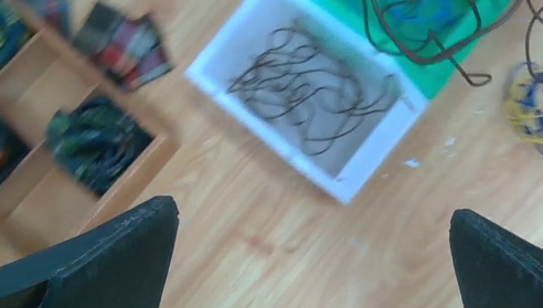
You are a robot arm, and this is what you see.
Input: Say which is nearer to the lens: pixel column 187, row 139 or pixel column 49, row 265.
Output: Pixel column 49, row 265.
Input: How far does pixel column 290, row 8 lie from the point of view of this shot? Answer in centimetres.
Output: 44.0 cm.
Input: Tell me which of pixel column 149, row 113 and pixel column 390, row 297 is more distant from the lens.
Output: Pixel column 149, row 113.
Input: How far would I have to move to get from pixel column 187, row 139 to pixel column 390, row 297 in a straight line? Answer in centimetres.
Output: 25.7 cm.
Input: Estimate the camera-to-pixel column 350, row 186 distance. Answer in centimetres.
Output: 42.1 cm.
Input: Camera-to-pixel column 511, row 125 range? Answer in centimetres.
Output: 42.6 cm.
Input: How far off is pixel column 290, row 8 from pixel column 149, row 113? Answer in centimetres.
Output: 19.2 cm.
